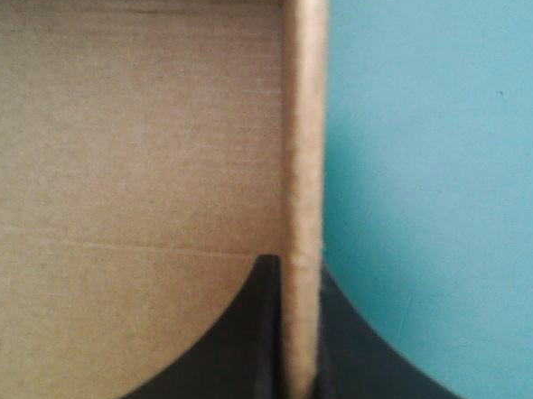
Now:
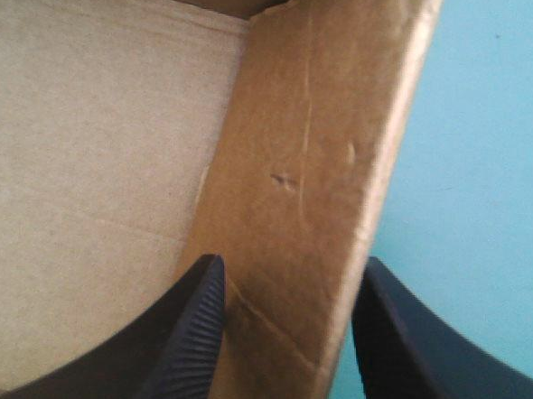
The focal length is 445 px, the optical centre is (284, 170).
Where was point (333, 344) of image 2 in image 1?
moved
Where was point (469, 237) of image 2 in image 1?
[499, 243]
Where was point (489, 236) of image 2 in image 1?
[516, 241]
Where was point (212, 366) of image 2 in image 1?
on the gripper
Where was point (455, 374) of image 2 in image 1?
on the gripper
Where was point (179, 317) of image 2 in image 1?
on the gripper
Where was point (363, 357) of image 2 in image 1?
on the gripper
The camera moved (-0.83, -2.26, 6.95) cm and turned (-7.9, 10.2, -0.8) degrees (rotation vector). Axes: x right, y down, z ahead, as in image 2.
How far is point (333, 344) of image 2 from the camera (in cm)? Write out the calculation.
In image 1: it moved, so can't triangulate
Depth by eye ≈ 8.8 cm
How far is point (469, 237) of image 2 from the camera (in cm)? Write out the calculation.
In image 1: (499, 243)
Lens distortion: small
With the camera's turn undone = (499, 243) rotated by (7.9, -10.2, 0.8) degrees = (406, 180)
Shift in x = 406 − 469 = -63 px
Pixels from centre = 406 − 284 = 122 px
Depth = (focal length × move right − pixels from centre × move ahead) / shift = (445 × (-0.83) − 122 × 6.95) / (-63) = (-369.35 − 847.9) / (-63) = -1217.25 / (-63) = 19.3 cm
